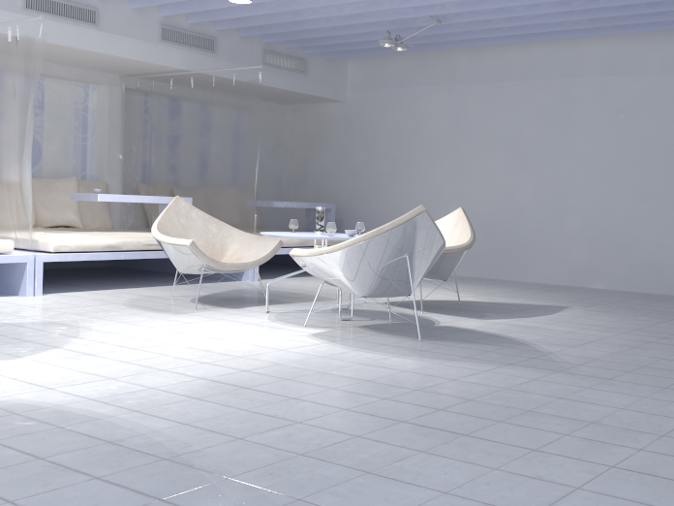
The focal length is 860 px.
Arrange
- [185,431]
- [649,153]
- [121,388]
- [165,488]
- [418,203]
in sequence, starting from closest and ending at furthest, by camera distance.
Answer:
[165,488], [185,431], [121,388], [649,153], [418,203]

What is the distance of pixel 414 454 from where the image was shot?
2.58 metres

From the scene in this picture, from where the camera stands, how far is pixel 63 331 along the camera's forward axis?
473 cm

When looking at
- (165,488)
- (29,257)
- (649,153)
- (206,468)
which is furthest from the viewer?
(649,153)

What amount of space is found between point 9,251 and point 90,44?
2.39 meters

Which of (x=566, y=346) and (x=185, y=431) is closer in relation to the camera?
(x=185, y=431)

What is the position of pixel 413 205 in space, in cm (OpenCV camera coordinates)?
(89, -54, 992)

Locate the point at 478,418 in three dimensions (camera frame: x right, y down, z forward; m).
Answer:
(0.51, 0.59, 3.05)

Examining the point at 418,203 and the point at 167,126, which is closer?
the point at 167,126

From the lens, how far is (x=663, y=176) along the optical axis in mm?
8105

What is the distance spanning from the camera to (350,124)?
10484 millimetres

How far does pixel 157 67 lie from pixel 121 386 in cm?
562

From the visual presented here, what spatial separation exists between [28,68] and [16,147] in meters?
0.58

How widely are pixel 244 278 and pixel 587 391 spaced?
4.81 m

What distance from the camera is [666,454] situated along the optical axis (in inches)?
104

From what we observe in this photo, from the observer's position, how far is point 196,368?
3797mm

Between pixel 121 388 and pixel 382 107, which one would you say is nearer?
pixel 121 388

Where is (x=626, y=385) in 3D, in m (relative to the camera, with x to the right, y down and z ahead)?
(1.27, 0.58, 3.71)

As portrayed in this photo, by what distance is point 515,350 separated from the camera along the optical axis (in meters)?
4.55

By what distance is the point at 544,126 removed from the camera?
8.88 meters

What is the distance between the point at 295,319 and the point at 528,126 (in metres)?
4.53

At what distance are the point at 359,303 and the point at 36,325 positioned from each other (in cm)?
242

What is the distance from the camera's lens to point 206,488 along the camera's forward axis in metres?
2.24
